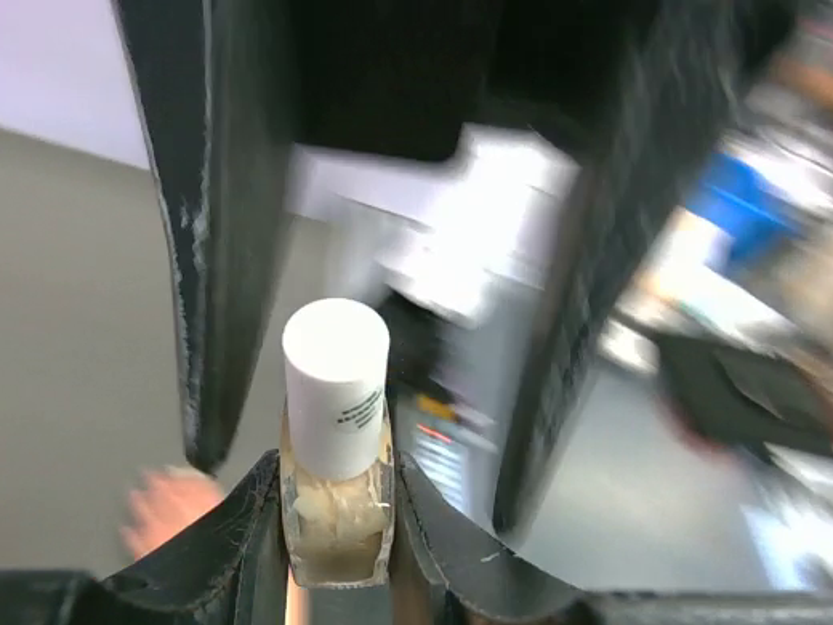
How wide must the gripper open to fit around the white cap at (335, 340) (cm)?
approx. 1.4 cm

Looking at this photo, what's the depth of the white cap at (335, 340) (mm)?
approx. 91 mm

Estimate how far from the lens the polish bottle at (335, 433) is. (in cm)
approx. 9.8 cm

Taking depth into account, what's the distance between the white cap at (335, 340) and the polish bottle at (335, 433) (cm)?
approx. 1.5 cm

